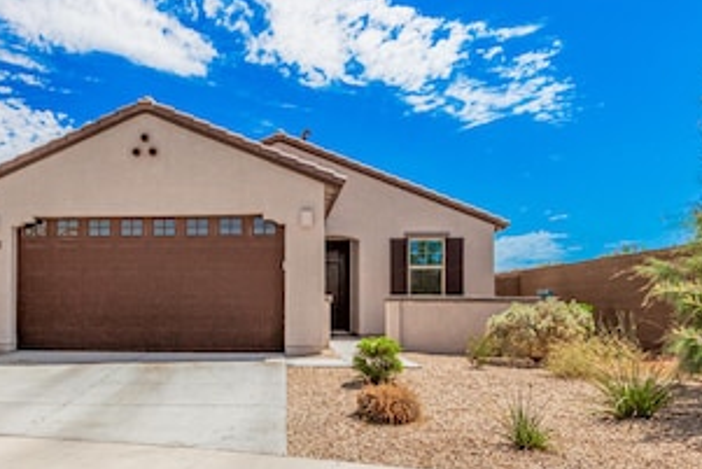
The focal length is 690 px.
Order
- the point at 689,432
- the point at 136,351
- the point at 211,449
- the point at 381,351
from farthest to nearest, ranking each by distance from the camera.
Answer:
1. the point at 136,351
2. the point at 381,351
3. the point at 689,432
4. the point at 211,449

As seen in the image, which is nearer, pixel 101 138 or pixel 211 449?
pixel 211 449

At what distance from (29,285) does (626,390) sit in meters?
10.5

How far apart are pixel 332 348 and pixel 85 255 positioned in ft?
18.0

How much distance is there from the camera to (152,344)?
42.7 feet

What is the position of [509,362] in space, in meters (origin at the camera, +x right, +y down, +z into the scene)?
(2.91, 2.49, 13.85)

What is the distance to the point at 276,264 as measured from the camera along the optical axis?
13.5 meters

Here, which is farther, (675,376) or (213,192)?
(213,192)

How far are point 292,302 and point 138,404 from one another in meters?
5.22

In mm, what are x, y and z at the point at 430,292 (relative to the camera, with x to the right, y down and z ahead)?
(1980, 1615, 19182)

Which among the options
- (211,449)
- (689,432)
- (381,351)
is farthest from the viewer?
(381,351)

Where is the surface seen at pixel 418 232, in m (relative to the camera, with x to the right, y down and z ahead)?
(1.67, 0.00, 19.36)

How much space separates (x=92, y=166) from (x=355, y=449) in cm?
897

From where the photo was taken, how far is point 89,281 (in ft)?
42.8

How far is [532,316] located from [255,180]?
235 inches

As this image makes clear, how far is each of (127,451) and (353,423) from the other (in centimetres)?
264

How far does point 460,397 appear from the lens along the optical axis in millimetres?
9563

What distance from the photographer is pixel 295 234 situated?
13.5m

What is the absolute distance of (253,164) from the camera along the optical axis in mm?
13605

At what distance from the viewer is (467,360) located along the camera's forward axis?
1429 centimetres

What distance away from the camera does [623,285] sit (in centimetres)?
1711

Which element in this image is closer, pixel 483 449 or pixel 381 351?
pixel 483 449

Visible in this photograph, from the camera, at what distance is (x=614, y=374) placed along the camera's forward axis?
32.1 ft
